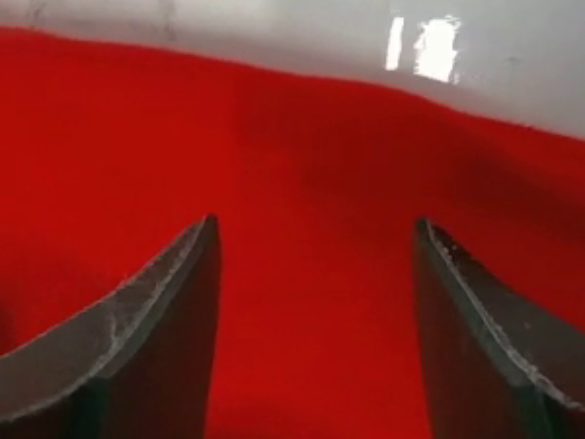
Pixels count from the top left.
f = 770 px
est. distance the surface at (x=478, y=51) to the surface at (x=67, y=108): 4 in
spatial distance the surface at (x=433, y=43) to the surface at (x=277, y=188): 2 in
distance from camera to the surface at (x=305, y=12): 6 in
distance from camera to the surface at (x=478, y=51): 6 in
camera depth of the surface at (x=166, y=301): 4 in
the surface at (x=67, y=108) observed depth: 8 in
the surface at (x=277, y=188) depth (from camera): 7 in
